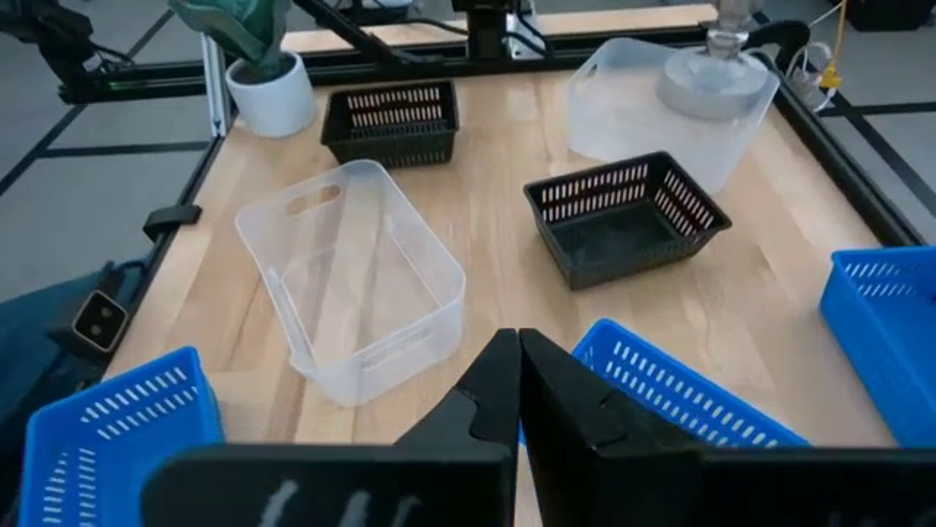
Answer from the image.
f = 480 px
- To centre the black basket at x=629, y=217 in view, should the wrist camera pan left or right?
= right
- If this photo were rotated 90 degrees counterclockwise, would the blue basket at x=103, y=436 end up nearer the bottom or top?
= bottom
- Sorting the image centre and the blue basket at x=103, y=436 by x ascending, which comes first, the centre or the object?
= the object
